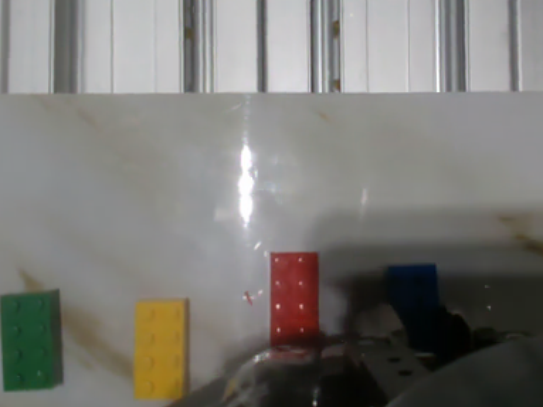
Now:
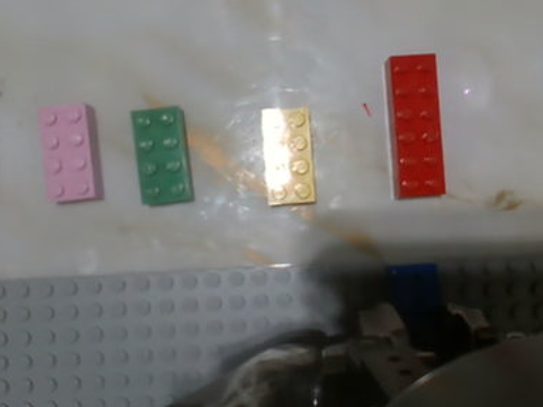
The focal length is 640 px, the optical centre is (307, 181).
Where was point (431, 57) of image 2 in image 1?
[310, 255]
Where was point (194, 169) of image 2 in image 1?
[65, 352]
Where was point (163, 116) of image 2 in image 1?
[32, 302]
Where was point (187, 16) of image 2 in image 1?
[72, 193]
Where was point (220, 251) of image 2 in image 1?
out of view
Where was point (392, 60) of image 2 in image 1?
[273, 256]
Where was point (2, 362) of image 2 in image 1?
out of view
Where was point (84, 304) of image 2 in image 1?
out of view
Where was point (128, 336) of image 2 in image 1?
out of view
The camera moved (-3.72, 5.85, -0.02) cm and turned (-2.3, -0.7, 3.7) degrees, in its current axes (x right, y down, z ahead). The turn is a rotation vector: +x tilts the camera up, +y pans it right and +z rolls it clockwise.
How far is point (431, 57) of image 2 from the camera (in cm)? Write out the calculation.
In image 1: (310, 255)
Lens distortion: small
Without the rotation = (310, 255) rotated by (2.3, 0.7, -3.7) degrees = (322, 229)
Shift in y = 229 - 57 = 172 px
Pixels from centre = 229 - 181 = 48 px
Depth = (focal length * move down - pixels from centre * move ahead) / shift = (640 * 5.85 - 48 * (-0.02)) / 172 = (3744 - (-0.96)) / 172 = 3744.96 / 172 = 21.8 cm
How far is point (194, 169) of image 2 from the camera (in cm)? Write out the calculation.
In image 1: (65, 352)
Lens distortion: small
Without the rotation = (65, 352) rotated by (2.3, 0.7, -3.7) degrees = (87, 339)
Shift in y = 339 - 169 = 170 px
Pixels from centre = 339 - 181 = 158 px
Depth = (focal length * move down - pixels from centre * move ahead) / shift = (640 * 5.85 - 158 * (-0.02)) / 170 = (3744 - (-3.16)) / 170 = 3747.16 / 170 = 22.0 cm
